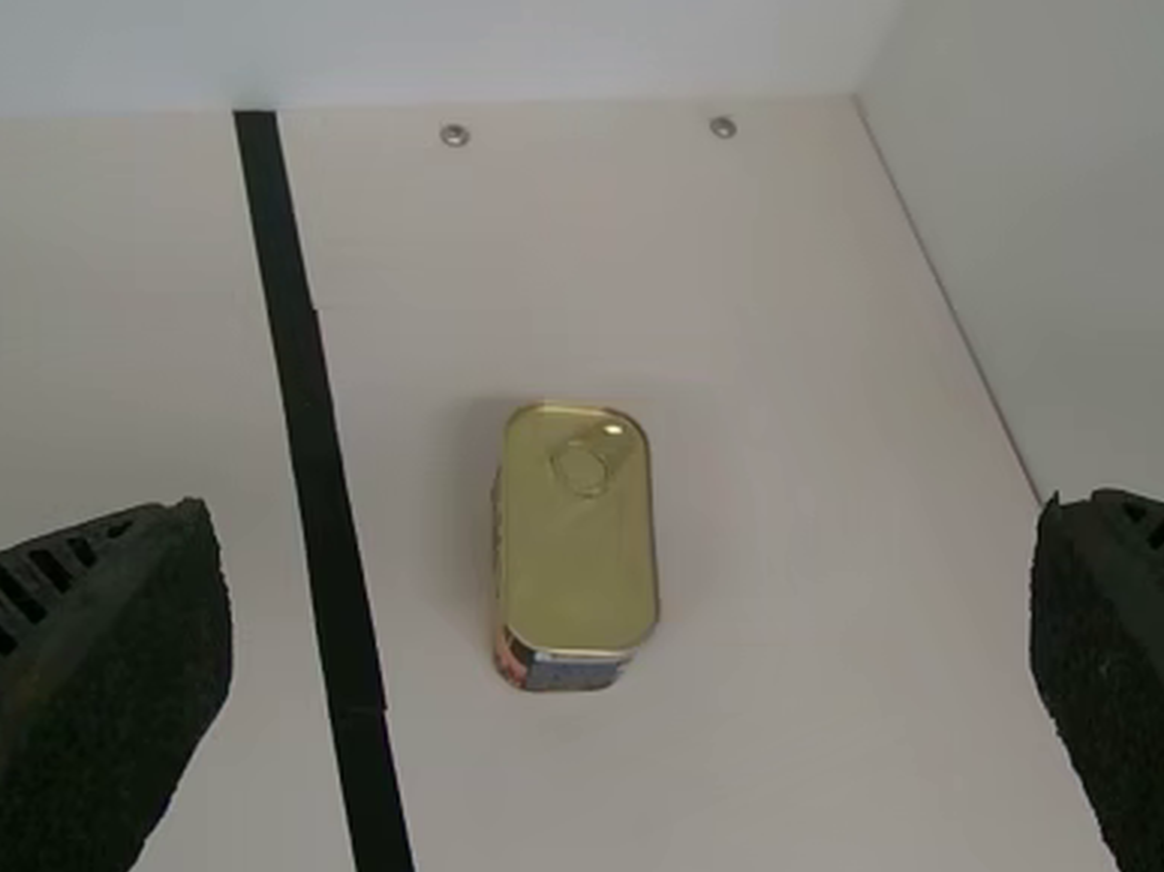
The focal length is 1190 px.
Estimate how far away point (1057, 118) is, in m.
0.513
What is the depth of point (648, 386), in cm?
52.3
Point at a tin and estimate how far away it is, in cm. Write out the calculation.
Pixel: (578, 542)
Opposite edges: (575, 404), (575, 690)
Size in the image = 690 − 404 = 286 px
Actual size ≈ 10.6 cm
Distance from the camera = focal length × actual size / size in the image = 1190 × 10.6 / 286 = 44.1 cm
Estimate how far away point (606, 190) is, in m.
0.576
